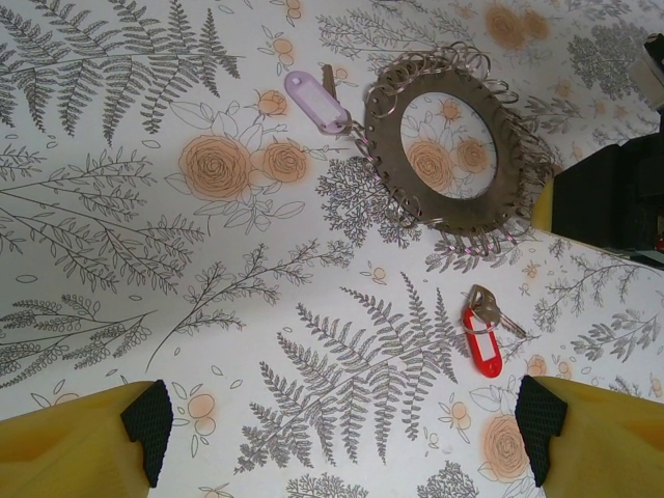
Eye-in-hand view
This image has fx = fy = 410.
If this photo were flipped top-to-bottom, on which side would the red tag located at (485, 350) appear, left or right?
Right.
An arrow drawn on the photo from the red tag located at (485, 350) to the key located at (328, 73) points which way horizontally, left or right?
Left.
